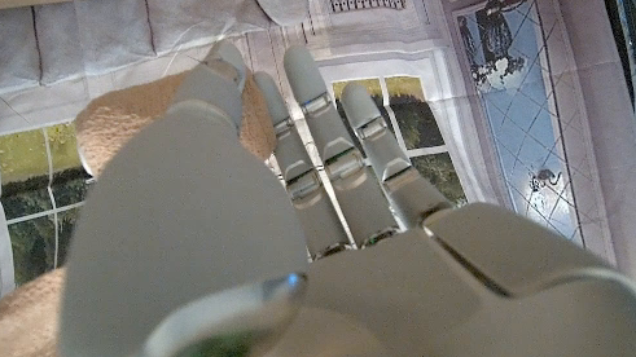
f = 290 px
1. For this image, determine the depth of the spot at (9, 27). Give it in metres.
Its depth is about 0.436 m.
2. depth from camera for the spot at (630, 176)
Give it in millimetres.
504 mm.
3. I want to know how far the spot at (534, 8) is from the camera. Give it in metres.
Depth: 0.525 m.
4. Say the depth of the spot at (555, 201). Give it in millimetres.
Around 526 mm.
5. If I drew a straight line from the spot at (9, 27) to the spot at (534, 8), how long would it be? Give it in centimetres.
Approximately 87.8 cm.
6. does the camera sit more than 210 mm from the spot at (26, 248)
Yes
